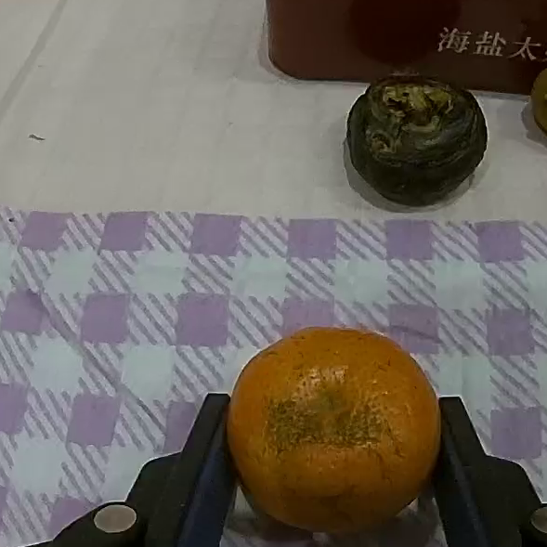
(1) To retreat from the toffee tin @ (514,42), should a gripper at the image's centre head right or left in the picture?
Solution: Left.
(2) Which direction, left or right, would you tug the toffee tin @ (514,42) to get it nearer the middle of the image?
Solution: Left.
